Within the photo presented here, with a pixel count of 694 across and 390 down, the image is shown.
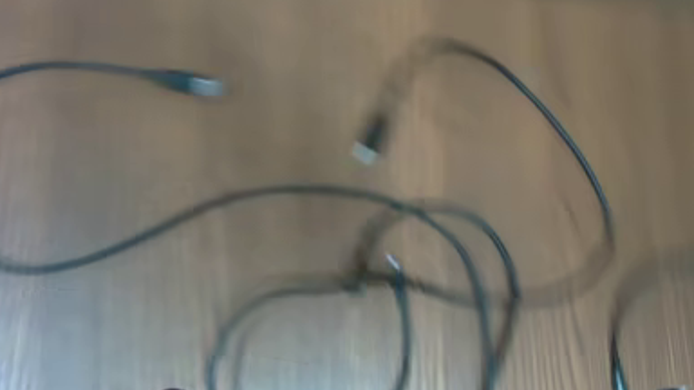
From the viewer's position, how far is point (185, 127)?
457mm

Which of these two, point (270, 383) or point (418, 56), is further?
point (418, 56)

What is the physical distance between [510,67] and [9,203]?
39.4 centimetres

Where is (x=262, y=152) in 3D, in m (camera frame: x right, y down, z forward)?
(-0.062, -0.032, 0.460)

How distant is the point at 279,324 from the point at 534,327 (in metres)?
0.203

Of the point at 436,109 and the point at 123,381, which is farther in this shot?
the point at 436,109

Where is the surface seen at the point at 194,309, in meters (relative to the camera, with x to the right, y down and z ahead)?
(-0.107, 0.082, 0.433)

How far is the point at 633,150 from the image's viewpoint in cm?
50.4

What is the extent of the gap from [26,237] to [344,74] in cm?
25.4

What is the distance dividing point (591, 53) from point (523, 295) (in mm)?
232

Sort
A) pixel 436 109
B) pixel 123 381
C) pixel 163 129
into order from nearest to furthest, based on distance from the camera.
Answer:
pixel 123 381 → pixel 163 129 → pixel 436 109

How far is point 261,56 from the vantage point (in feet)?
1.555

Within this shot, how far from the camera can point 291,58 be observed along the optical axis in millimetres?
477

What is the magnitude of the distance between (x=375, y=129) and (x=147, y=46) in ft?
0.589

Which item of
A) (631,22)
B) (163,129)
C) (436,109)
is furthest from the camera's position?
(631,22)

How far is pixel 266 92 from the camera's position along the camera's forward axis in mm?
469

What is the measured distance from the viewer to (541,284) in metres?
0.470

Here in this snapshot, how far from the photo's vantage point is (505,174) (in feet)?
1.586

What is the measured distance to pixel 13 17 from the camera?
1.495 ft

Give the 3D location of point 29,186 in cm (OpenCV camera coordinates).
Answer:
(-21.5, -0.5, 43.5)

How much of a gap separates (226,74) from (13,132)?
0.149 metres

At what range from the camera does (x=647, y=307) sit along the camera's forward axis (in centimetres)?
47.8
